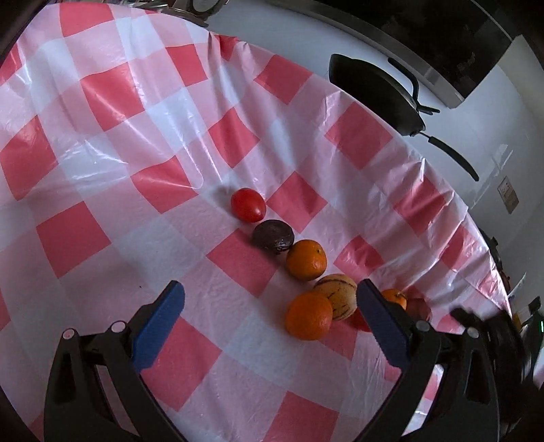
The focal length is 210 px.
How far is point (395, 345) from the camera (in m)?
0.06
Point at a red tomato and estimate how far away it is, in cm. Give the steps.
Pixel: (248, 205)
Opposite edges: (231, 205), (266, 205)
Span in pixels = 266 - 231 = 35 px
True span ≈ 3.7 cm
Distance from the camera = focal length · true span / span in pixels = 210 · 3.7 / 35 = 22.2 cm
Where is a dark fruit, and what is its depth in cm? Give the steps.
Pixel: (272, 235)
Opposite edges: (255, 227), (292, 244)
Span in pixels = √((292 - 255)² + (244 - 227)²) = 41 px
True span ≈ 4.0 cm
Distance from the camera = focal length · true span / span in pixels = 210 · 4.0 / 41 = 20.5 cm
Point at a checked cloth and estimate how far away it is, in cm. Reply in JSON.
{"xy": [102, 142], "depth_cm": 12.7}
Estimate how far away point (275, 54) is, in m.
0.19
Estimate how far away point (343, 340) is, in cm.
17.6
